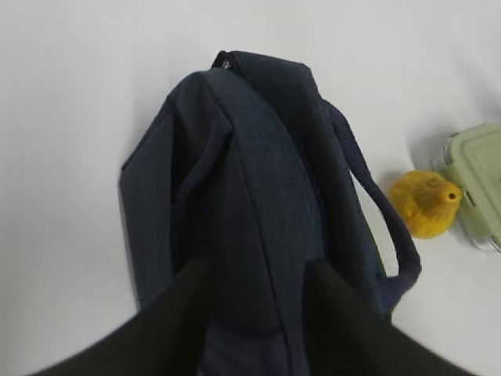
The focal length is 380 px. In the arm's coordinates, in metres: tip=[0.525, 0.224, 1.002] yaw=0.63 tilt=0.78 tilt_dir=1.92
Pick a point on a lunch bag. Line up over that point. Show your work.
Lunch bag: at (234, 171)
Going straight down, the gripper lands at: (177, 309)
Error right in the image ≈ 0.011 m
Error up in the image ≈ 0.069 m
Image right, in the arm's axes = (cos(yaw), sin(yaw)) = (cos(0.63), sin(0.63)) = (0.808, 0.589)
Image up, in the arm's axes = (-sin(yaw), cos(yaw)) = (-0.589, 0.808)
Move = error right × image right + error up × image up = 0.011 × (0.808, 0.589) + 0.069 × (-0.589, 0.808) = (-0.032, 0.062) m
New position = tip + move = (0.525, 0.224) + (-0.032, 0.062) = (0.493, 0.286) m
Length of the move = √((-0.032)² + 0.062²) = 0.070 m
Lined up already (within 0.02 m)? 0.070 ≥ 0.02, so no
